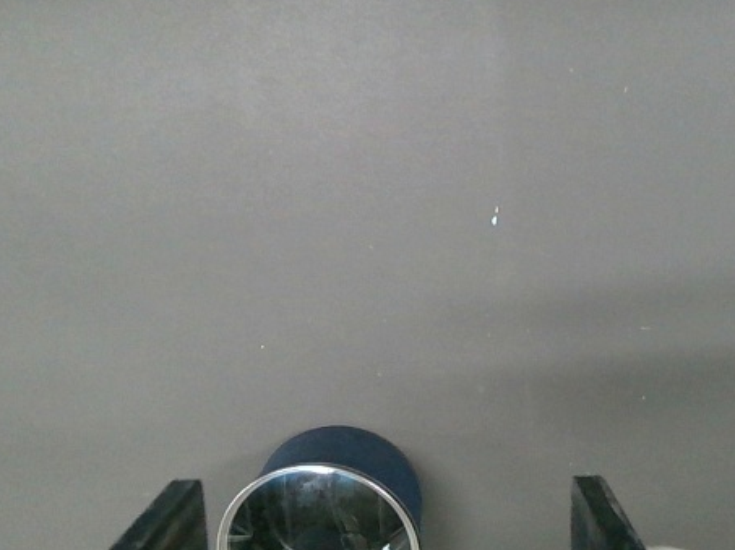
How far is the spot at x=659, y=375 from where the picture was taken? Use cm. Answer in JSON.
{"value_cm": 53}

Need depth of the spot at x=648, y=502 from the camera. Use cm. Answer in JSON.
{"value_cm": 56}

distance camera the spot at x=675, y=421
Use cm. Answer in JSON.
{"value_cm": 54}

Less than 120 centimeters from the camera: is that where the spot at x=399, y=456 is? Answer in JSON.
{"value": true}

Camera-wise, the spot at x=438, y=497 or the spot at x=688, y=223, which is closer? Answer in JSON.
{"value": "spot at x=688, y=223"}

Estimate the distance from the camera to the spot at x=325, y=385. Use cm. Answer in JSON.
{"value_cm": 58}

